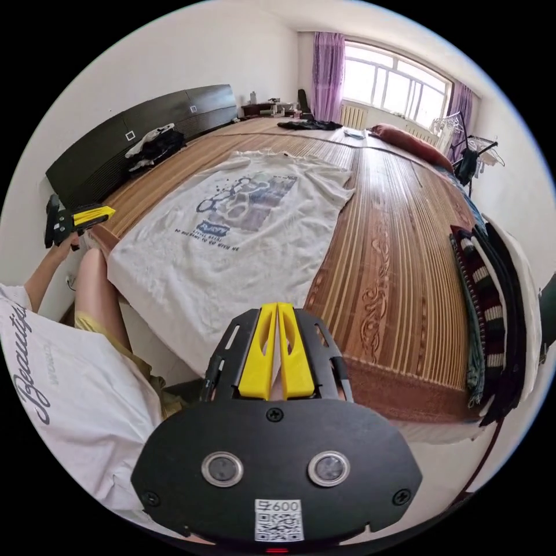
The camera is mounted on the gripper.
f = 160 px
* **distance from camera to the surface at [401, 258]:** 29.0 centimeters
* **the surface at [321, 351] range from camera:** 7.5 centimeters
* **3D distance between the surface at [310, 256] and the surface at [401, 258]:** 20.1 centimeters
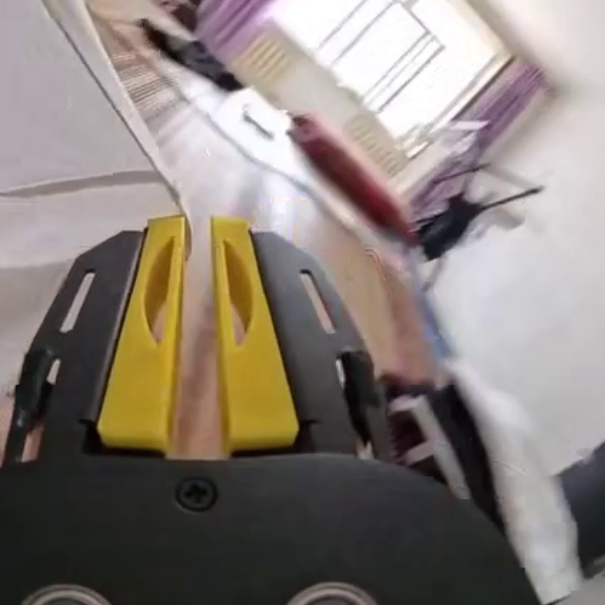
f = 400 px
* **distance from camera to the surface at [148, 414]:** 6.7 centimeters
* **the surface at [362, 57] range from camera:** 435.1 centimeters
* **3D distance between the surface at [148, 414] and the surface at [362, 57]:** 525.5 centimeters
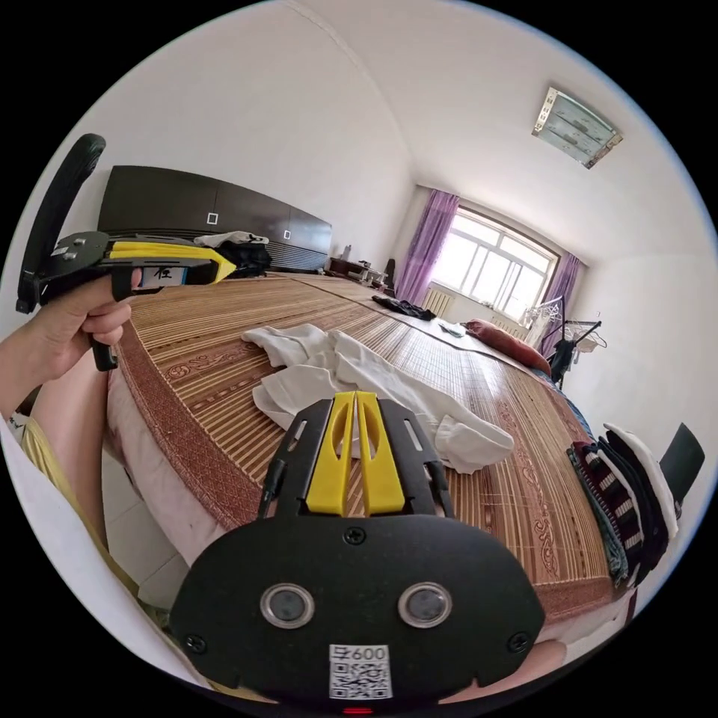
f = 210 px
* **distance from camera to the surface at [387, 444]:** 8.0 centimeters
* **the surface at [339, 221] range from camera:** 238.3 centimeters
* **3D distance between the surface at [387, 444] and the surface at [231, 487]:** 22.8 centimeters
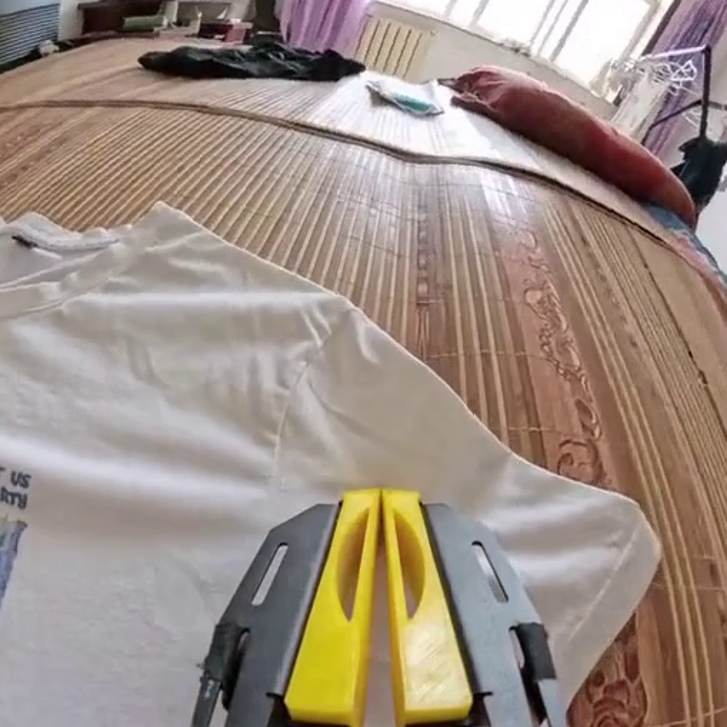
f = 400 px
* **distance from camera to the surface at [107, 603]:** 13.8 centimeters
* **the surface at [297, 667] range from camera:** 5.4 centimeters
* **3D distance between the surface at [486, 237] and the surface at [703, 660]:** 42.4 centimeters
